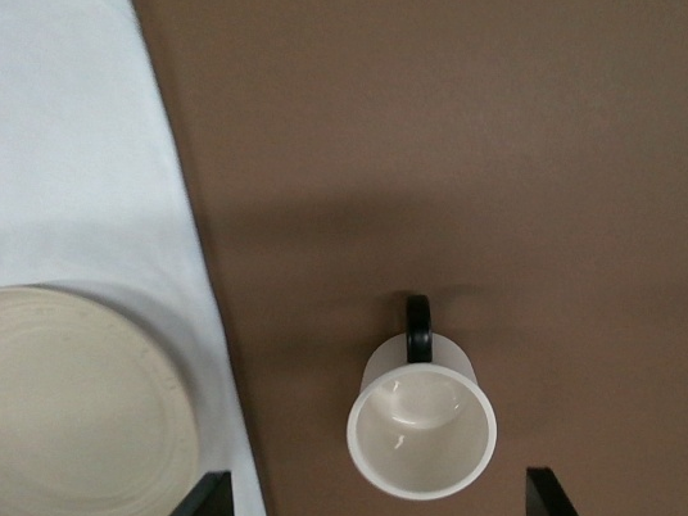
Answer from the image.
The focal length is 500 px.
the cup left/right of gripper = right
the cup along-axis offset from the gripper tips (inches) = 9
